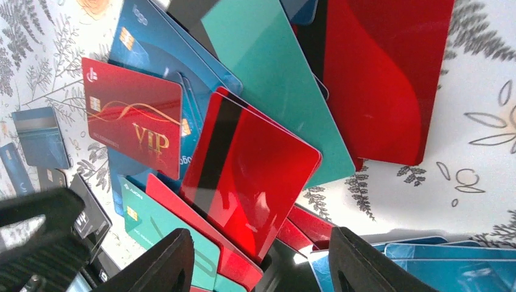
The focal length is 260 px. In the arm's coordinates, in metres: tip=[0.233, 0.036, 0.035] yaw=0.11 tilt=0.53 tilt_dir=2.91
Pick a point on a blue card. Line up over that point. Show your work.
Blue card: at (34, 121)
Spot straight below the gripper: (290, 213)
Error right in the picture ≈ -0.249 m
Error up in the picture ≈ 0.024 m
Picture right, in the arm's axes = (cos(yaw), sin(yaw)) = (cos(0.11), sin(0.11)) = (0.994, 0.110)
Picture up, in the arm's axes = (-sin(yaw), cos(yaw)) = (-0.110, 0.994)
Move = error right × picture right + error up × picture up = -0.249 × (0.994, 0.110) + 0.024 × (-0.110, 0.994) = (-0.250, -0.004) m
Goal = tip + move = (0.233, 0.036) + (-0.250, -0.004) = (-0.017, 0.032) m
Distance to move = √((-0.250)² + (-0.004)²) = 0.250 m
Lined up before moving (within 0.02 m)? 0.250 ≥ 0.02, so no
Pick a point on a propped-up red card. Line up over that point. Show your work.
Propped-up red card: at (133, 100)
Spot straight below the gripper: (290, 213)
Error right in the picture ≈ -0.097 m
Error up in the picture ≈ 0.047 m
Picture right, in the arm's axes = (cos(yaw), sin(yaw)) = (cos(0.11), sin(0.11)) = (0.994, 0.110)
Picture up, in the arm's axes = (-sin(yaw), cos(yaw)) = (-0.110, 0.994)
Move = error right × picture right + error up × picture up = -0.097 × (0.994, 0.110) + 0.047 × (-0.110, 0.994) = (-0.102, 0.036) m
Goal = tip + move = (0.233, 0.036) + (-0.102, 0.036) = (0.131, 0.072) m
Distance to move = √((-0.102)² + 0.036²) = 0.108 m
Lined up before moving (within 0.02 m)? 0.108 ≥ 0.02, so no
